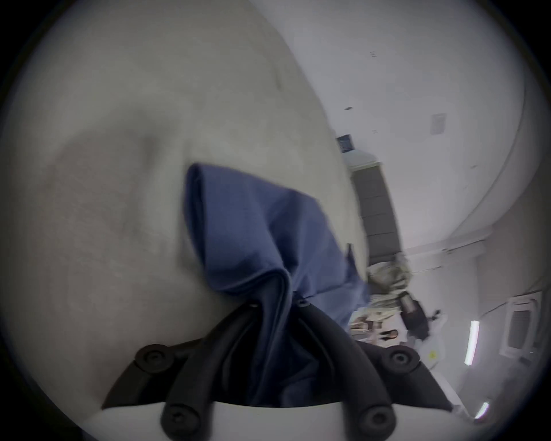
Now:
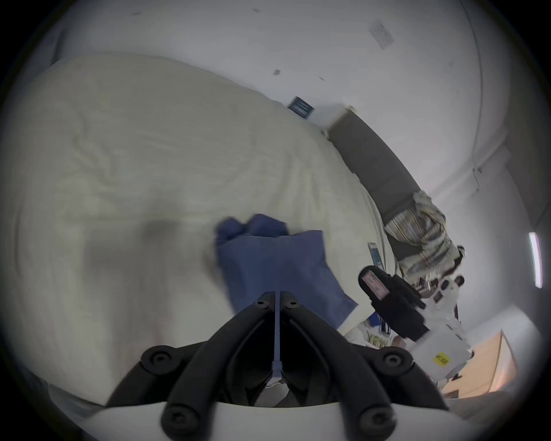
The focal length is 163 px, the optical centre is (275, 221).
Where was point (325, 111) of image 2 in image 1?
[359, 155]
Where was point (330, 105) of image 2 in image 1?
[366, 153]
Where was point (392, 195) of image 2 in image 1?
[382, 246]
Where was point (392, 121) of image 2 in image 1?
[401, 186]
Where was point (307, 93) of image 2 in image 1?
[356, 135]
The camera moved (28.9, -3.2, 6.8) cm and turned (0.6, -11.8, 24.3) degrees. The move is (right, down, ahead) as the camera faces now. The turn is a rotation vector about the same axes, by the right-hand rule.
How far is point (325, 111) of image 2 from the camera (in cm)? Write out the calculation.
Match in image 1: (359, 155)
Lens distortion: too large to triangulate
Depth ≈ 104.1 cm
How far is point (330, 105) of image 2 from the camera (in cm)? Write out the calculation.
Match in image 1: (366, 153)
Lens distortion: too large to triangulate
Depth ≈ 99.2 cm
